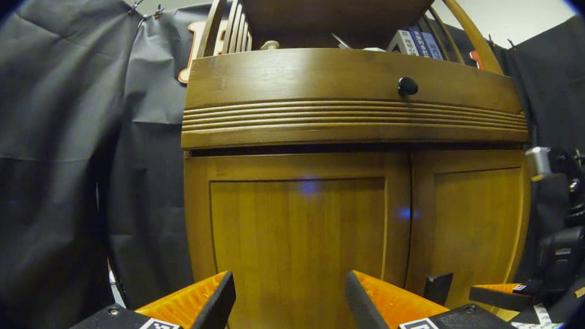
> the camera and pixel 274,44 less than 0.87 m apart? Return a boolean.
True
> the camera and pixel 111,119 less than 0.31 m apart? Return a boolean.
False
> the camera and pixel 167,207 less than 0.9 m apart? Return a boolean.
True
